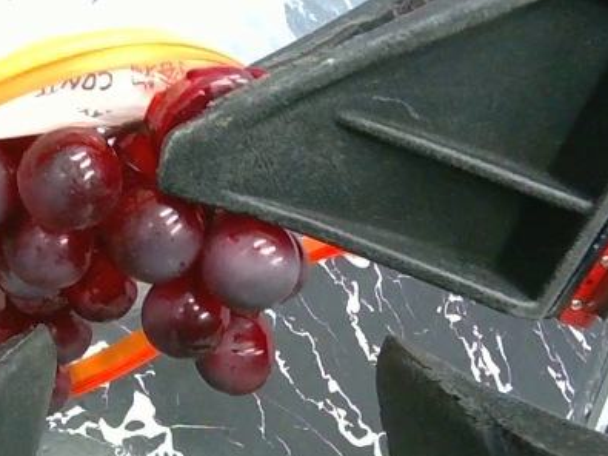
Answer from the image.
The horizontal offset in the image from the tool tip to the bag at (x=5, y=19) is 0.04 m left.
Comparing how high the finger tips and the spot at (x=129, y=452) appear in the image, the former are higher.
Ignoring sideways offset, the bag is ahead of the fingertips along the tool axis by 0.04 m.
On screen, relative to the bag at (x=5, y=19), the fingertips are lower.
